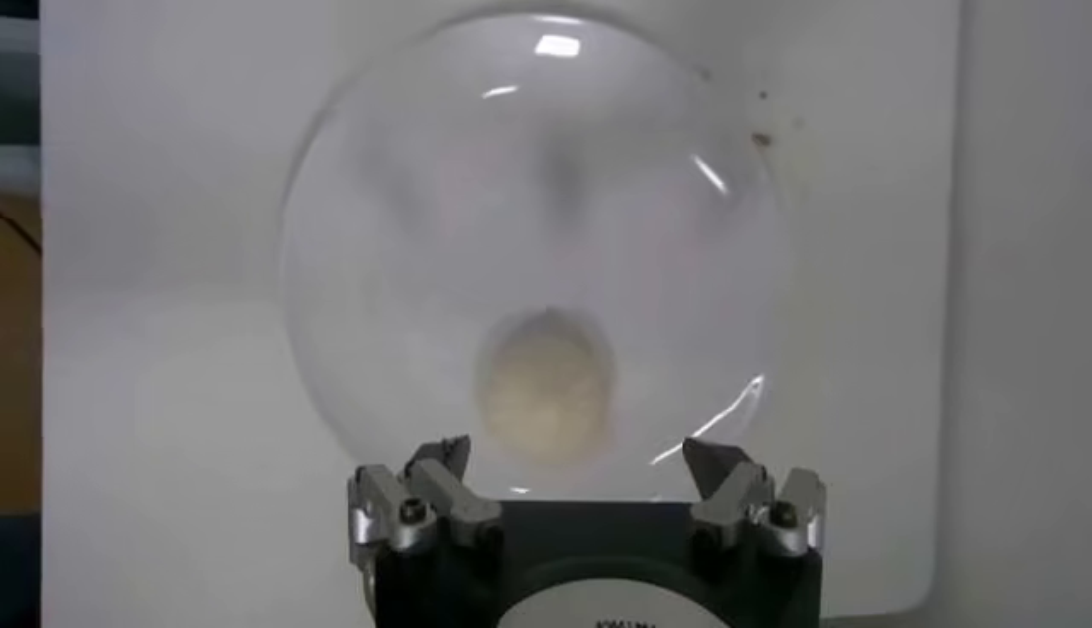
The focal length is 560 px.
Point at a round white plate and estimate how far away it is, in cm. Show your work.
Position in the image: (377, 222)
Edges: (282, 253), (790, 258)
Span in pixels = √((790 − 282)² + (258 − 253)²) = 508 px
Real span ≈ 33.4 cm
Distance = focal length × real span ÷ span in pixels = 560 × 33.4 ÷ 508 = 36.8 cm
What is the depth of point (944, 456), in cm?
41.8
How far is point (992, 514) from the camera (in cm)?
38.7
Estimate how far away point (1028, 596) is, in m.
0.365
